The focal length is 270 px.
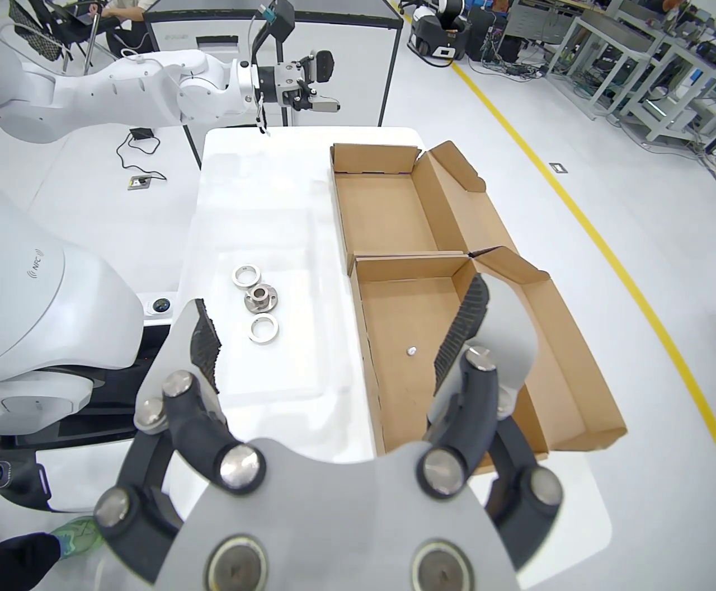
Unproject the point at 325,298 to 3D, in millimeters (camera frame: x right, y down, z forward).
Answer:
(-38, 23, 485)

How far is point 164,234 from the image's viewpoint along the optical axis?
140.7cm

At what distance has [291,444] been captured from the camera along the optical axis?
14.43 inches

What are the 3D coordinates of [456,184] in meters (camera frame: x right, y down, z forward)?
(0.289, -0.264, 0.699)

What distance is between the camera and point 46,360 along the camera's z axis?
318 millimetres

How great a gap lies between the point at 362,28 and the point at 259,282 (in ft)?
2.790

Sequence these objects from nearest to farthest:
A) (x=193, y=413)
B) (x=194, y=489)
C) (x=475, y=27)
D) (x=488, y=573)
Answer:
1. (x=488, y=573)
2. (x=193, y=413)
3. (x=194, y=489)
4. (x=475, y=27)

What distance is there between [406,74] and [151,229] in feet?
9.293

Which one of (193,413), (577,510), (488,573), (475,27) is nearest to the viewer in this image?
(488,573)

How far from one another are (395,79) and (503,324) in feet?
10.878

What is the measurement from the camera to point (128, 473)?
0.068m

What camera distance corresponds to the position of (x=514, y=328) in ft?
0.275

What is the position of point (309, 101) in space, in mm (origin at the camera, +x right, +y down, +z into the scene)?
(-65, -325, 468)

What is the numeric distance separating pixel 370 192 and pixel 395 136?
266 millimetres

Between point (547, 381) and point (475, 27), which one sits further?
point (475, 27)

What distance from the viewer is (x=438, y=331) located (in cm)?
47.1

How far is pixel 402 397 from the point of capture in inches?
16.06

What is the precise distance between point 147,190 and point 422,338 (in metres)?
1.828

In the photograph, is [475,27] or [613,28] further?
[475,27]

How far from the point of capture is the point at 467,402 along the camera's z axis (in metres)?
0.070

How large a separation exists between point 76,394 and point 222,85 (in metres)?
0.553

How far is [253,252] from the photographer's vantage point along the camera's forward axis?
518 mm

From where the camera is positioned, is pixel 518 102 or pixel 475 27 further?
pixel 475 27
